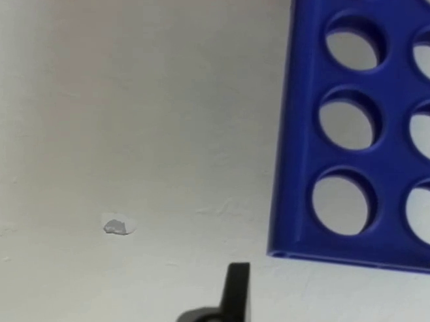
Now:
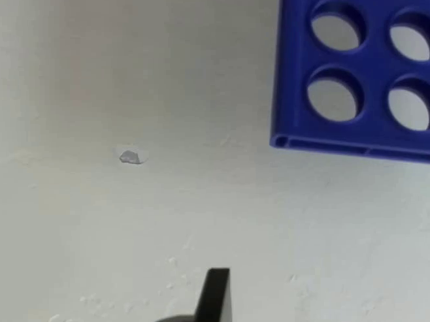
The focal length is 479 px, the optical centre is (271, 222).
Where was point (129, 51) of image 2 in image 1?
[120, 110]
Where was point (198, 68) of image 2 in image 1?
[195, 130]
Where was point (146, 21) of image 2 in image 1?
[140, 78]
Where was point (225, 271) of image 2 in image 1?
on the gripper
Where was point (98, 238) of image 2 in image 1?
[74, 318]
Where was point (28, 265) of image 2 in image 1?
out of view
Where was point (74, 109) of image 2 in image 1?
[56, 173]
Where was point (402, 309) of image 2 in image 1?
out of view
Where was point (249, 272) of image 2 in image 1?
out of view
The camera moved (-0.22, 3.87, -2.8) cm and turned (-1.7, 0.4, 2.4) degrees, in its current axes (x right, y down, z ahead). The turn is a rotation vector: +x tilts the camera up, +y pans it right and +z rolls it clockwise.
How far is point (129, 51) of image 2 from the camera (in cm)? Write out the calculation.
Same point in image 1: (120, 110)
Lens distortion: small
Corrected for the turn = (120, 110) rotated by (1.7, -0.4, -2.4) degrees = (110, 101)
Parallax in y = 101 − 51 = 50 px
Pixels from centre = 101 − 222 = -121 px
Depth = (focal length × move down − pixels from centre × move ahead) ÷ parallax = (479 × 3.87 − (-121) × (-2.8)) ÷ 50 = (1853.73 − 338.8) ÷ 50 = 1514.93 ÷ 50 = 30.3 cm
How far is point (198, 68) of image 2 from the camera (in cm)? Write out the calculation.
Same point in image 1: (195, 130)
Lens distortion: small
Corrected for the turn = (195, 130) rotated by (1.7, -0.4, -2.4) degrees = (187, 118)
Parallax in y = 118 − 68 = 50 px
Pixels from centre = 118 − 222 = -104 px
Depth = (focal length × move down − pixels from centre × move ahead) ÷ parallax = (479 × 3.87 − (-104) × (-2.8)) ÷ 50 = (1853.73 − 291.2) ÷ 50 = 1562.53 ÷ 50 = 31.3 cm
